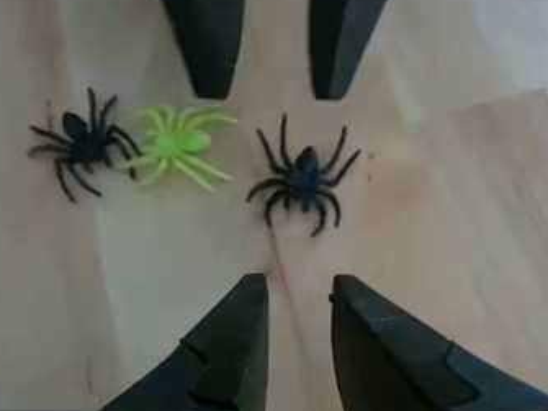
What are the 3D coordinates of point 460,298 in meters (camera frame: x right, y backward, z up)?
(0.046, -0.133, -0.023)

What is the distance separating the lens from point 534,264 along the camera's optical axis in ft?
0.45

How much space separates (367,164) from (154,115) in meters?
0.06

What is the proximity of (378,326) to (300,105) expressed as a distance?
0.282 feet

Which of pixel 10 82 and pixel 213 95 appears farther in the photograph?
pixel 10 82

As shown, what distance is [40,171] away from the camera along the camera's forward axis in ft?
0.48

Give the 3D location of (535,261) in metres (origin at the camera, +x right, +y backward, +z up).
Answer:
(0.067, -0.137, -0.014)

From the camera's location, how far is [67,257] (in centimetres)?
13.8

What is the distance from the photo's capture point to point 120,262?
0.14 m

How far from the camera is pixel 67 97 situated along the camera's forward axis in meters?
0.15

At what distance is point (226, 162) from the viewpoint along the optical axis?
147 mm

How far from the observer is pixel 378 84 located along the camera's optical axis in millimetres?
156

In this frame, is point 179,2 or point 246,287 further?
point 179,2

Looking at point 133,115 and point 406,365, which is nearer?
point 406,365

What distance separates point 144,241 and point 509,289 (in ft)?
0.31

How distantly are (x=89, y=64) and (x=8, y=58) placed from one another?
0.03m

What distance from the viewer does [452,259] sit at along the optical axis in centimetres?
13.7

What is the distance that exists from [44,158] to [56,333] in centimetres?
4.9

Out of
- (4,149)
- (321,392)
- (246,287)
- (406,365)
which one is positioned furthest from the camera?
(4,149)

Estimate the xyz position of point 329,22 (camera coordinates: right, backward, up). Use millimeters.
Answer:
(11, -112, 38)

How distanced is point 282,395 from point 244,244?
0.04m

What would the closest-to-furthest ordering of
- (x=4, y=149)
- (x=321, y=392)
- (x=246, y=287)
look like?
1. (x=246, y=287)
2. (x=321, y=392)
3. (x=4, y=149)

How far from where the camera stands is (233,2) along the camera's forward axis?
138mm
